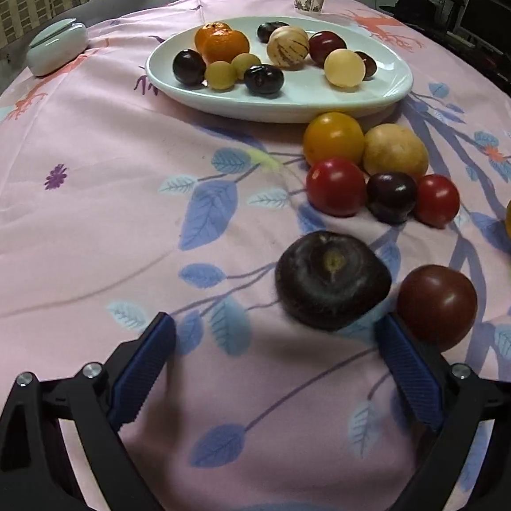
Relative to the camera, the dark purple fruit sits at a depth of 10.6 centimeters.
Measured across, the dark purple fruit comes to 4.5 centimeters.
